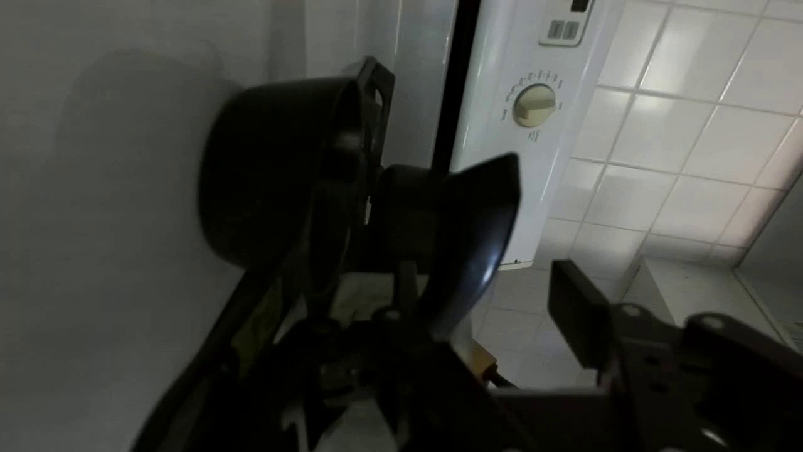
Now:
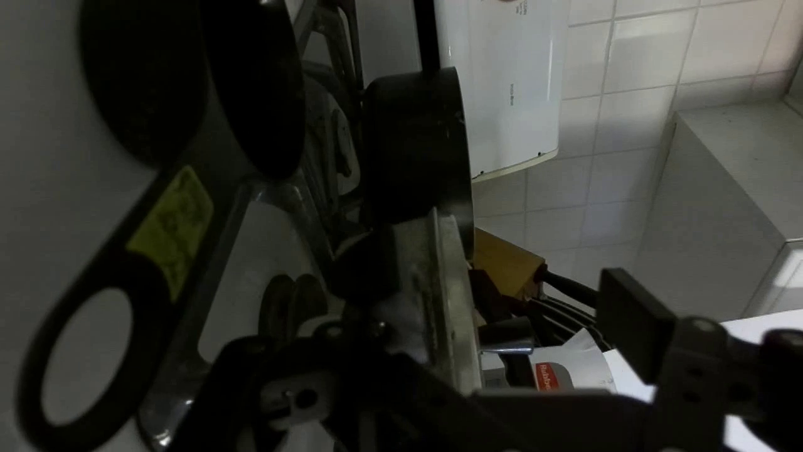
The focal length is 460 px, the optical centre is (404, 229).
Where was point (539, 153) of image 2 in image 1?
[516, 260]
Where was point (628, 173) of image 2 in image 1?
hidden
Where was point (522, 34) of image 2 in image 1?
[529, 155]
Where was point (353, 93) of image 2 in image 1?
[370, 170]
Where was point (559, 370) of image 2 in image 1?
out of view
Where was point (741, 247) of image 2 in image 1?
hidden
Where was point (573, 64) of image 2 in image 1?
[563, 189]
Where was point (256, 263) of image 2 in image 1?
hidden
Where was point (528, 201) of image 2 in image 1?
[493, 297]
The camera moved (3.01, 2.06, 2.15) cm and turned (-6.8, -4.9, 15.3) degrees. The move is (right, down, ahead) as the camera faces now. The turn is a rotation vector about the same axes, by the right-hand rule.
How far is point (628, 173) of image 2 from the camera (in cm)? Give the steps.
Match in image 1: hidden, so can't triangulate
Estimated depth ≈ 79.7 cm
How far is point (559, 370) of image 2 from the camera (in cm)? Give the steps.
Match in image 1: out of view, so can't triangulate
Estimated depth ≈ 40.0 cm
